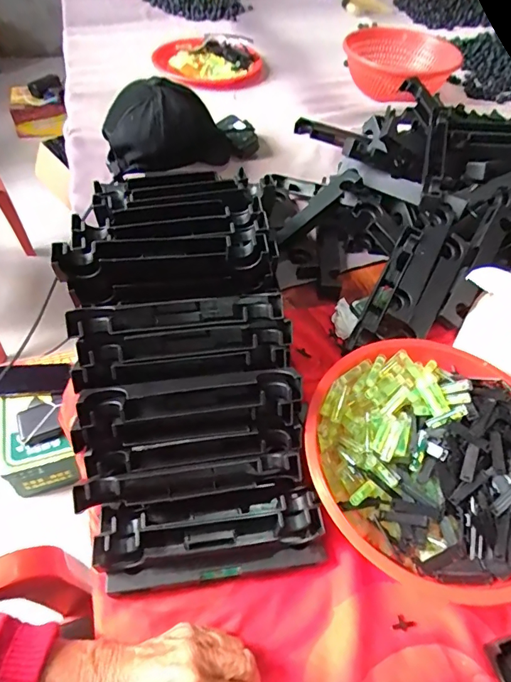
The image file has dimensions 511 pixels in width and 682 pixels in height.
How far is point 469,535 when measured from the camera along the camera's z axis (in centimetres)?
39.4

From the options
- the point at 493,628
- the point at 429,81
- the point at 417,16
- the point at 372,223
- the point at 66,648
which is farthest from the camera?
the point at 417,16

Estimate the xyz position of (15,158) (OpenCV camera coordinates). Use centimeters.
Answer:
(-118.1, -89.7, 220.7)

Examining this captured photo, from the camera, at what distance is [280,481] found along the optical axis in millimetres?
428

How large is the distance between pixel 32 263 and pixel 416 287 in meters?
1.408

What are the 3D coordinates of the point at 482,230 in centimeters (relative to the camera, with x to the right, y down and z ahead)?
(31.3, -15.2, 61.9)

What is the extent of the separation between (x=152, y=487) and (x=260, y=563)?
0.118m

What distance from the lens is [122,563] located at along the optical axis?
1.268 feet

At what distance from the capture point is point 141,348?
1.373 ft

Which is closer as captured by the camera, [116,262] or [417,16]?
[116,262]

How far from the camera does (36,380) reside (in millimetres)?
1044

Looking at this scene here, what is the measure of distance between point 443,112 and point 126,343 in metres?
0.610

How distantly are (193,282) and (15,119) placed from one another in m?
2.097

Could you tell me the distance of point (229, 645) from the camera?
35.5cm

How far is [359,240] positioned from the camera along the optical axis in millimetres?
694

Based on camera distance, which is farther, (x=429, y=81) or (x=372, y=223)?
(x=429, y=81)

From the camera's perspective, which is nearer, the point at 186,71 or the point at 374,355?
the point at 374,355

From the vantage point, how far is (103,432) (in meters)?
0.405

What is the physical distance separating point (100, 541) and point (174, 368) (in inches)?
6.34

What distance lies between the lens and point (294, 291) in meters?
0.660

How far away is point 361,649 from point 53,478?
0.787 m

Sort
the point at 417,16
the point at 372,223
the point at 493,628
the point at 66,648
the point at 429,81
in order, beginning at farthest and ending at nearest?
the point at 417,16 → the point at 429,81 → the point at 372,223 → the point at 493,628 → the point at 66,648

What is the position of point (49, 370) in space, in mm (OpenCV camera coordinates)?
(-486, 70, 1058)
